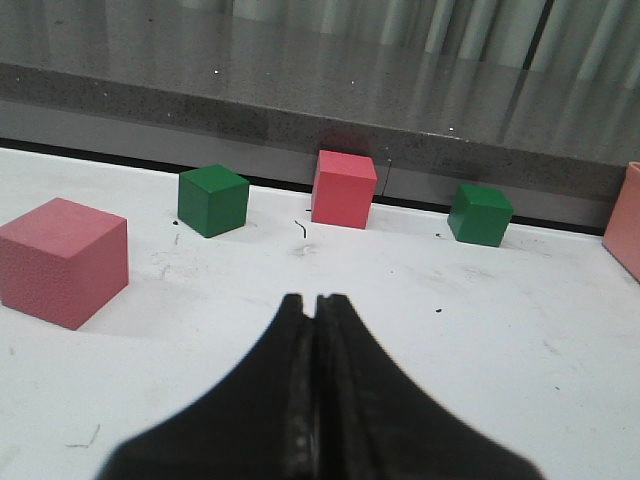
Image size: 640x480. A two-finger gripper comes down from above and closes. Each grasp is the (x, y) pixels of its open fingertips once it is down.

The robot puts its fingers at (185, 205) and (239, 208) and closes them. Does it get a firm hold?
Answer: No

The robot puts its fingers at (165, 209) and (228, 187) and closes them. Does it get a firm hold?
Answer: Yes

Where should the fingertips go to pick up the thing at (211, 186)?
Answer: [[169, 206], [254, 207]]

